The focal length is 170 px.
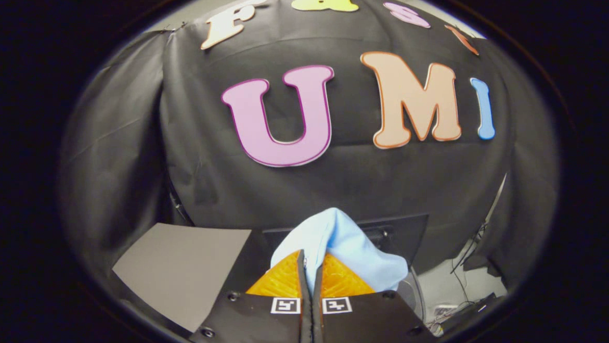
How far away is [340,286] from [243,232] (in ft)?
0.883

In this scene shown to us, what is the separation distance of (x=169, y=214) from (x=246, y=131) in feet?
1.670

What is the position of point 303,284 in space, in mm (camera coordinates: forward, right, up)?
(77, -1, -74)

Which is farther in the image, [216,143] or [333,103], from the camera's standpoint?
[216,143]

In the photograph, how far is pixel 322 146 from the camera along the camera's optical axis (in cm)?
41.3

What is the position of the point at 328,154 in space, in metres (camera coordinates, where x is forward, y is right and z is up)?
(0.422, 0.059, 0.048)

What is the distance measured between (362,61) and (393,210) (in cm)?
49.4

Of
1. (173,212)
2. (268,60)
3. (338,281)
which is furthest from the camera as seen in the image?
(173,212)

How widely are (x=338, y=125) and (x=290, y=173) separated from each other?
18.8cm

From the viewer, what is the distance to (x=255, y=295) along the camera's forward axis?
0.187 feet

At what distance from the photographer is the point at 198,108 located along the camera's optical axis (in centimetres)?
41.1

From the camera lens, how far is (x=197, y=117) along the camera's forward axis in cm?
42.2

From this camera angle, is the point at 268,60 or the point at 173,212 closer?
the point at 268,60

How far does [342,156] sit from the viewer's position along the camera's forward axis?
1.379 ft

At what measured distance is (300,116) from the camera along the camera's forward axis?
391 millimetres

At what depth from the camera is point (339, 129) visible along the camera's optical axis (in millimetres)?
391

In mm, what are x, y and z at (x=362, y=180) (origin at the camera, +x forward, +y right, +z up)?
(441, 156, -26)

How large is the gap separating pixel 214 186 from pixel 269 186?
0.197 m

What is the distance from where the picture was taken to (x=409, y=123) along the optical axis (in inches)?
13.90

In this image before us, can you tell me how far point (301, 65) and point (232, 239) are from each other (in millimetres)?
458

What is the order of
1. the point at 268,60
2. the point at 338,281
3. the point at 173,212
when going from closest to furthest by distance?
the point at 338,281
the point at 268,60
the point at 173,212

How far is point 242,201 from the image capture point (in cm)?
51.6
